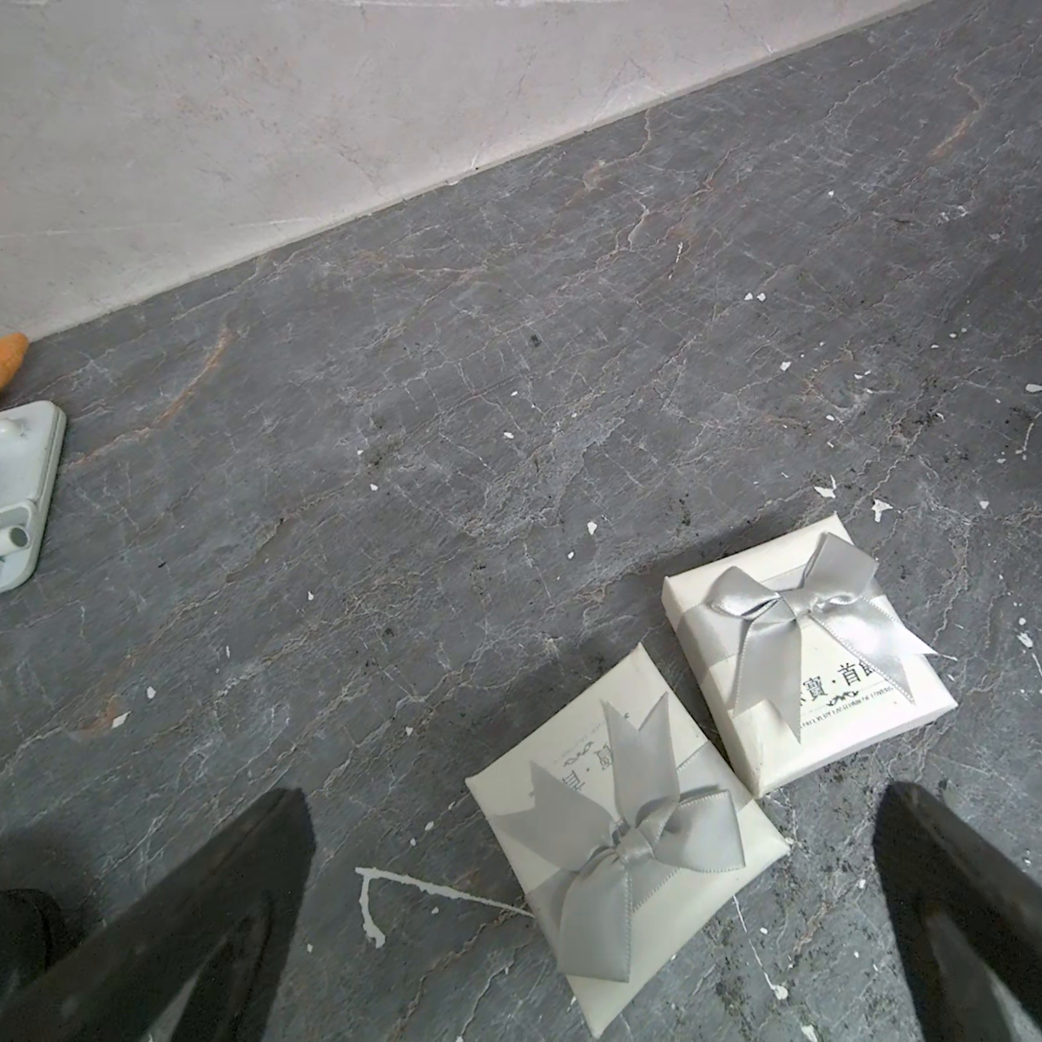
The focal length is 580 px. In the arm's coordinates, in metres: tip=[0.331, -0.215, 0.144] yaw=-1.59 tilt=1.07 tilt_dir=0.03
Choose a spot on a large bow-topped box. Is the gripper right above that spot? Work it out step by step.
Large bow-topped box: pixel (630, 827)
Going straight down, the gripper lands at: (620, 870)
Error right in the image ≈ 0.004 m
Error up in the image ≈ 0.010 m
Image right, in the arm's axes = (cos(yaw), sin(yaw)) = (cos(-1.59), sin(-1.59)) = (-0.019, -1.000)
Image up, in the arm's axes = (-sin(yaw), cos(yaw)) = (1.000, -0.019)
Move = error right × image right + error up × image up = 0.004 × (-0.019, -1.000) + 0.010 × (1.000, -0.019) = (0.010, -0.004) m
New position = tip + move = (0.331, -0.215) + (0.010, -0.004) = (0.341, -0.219) m
Distance to move = √(0.010² + (-0.004)²) = 0.011 m
Lined up (within 0.02 m)? 0.011 < 0.02, so yes
